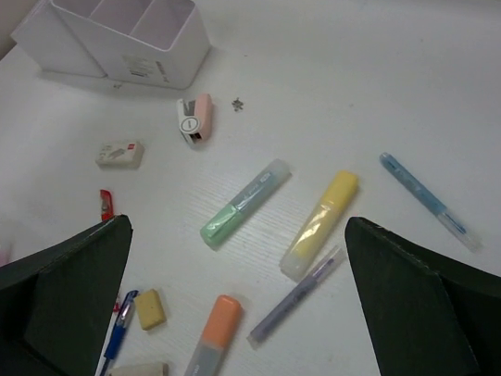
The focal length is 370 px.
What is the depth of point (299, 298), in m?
0.33
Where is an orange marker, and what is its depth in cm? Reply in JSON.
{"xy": [225, 314], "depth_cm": 32.6}
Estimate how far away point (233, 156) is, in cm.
42.9
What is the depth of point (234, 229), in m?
0.38
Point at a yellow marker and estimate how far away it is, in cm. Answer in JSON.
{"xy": [322, 220], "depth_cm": 35.2}
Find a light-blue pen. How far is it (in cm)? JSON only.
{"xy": [444, 214], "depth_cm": 33.6}
